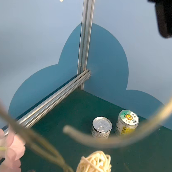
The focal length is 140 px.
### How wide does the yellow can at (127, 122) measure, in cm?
8.0 centimeters

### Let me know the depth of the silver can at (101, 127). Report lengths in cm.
52.2 centimeters

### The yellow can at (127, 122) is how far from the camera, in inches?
21.4 inches

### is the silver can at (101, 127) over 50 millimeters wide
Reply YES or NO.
YES

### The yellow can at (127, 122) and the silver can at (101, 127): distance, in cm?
10.5 centimeters

